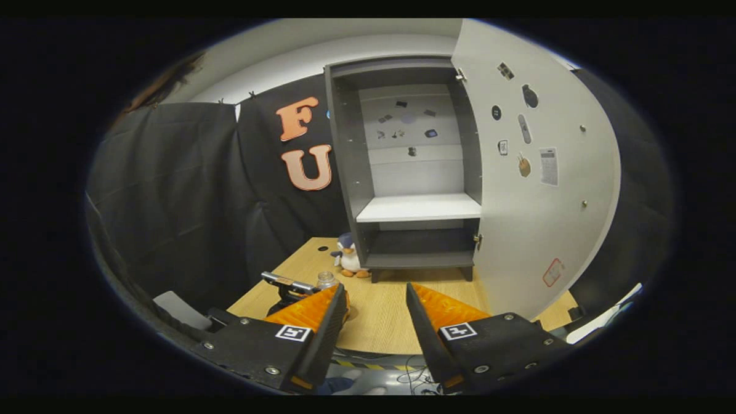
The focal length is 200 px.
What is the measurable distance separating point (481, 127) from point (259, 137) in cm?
128.5

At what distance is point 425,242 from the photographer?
0.817 meters

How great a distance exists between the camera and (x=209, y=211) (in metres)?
0.928

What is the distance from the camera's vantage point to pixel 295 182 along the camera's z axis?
3.945 ft

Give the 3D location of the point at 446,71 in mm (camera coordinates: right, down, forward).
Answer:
(269, -544, 495)

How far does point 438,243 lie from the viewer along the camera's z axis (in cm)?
78.8

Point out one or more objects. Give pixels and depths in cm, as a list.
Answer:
- door [532, 201]: 22.8 cm
- cabinet [409, 170]: 85.7 cm

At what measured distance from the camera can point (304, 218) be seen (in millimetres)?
1299

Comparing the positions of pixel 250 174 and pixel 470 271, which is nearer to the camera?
pixel 470 271

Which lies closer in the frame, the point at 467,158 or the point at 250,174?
the point at 467,158

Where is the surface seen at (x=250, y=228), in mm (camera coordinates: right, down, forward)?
(-812, 165, 1174)

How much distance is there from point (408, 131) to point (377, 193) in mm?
359

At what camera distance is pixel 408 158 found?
83.8 centimetres

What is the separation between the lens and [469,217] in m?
0.546

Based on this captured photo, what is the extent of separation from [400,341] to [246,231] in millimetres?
1193

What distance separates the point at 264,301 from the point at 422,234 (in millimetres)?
830

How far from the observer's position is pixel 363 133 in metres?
0.792

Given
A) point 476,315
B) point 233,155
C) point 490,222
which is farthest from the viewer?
point 233,155
